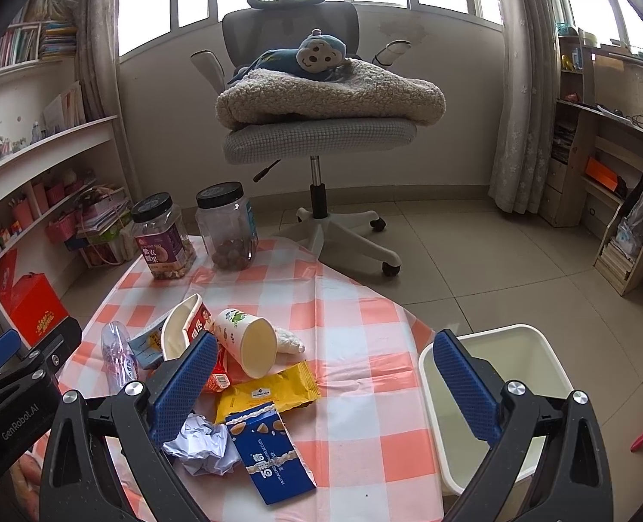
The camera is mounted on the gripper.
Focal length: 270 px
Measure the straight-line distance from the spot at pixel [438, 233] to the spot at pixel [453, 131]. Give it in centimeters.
59.9 centimeters
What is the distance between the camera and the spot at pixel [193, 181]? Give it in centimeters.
It's 126.0 centimeters away.
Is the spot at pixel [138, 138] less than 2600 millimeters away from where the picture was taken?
Yes
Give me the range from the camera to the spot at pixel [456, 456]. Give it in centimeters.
The depth is 32.9 centimeters.
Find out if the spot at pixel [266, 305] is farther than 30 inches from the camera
No
